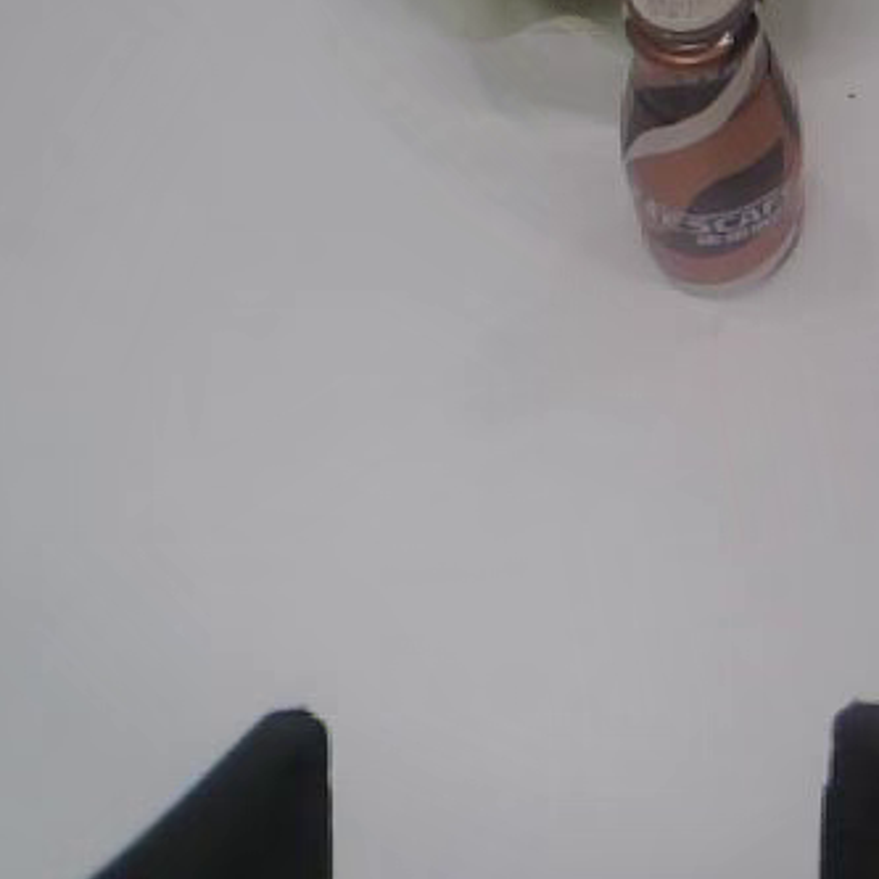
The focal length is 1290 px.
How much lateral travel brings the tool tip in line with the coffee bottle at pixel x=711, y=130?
Right: 4.2 cm
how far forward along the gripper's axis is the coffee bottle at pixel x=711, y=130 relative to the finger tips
27.9 cm
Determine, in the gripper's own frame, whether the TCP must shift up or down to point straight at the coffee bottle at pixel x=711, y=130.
Up
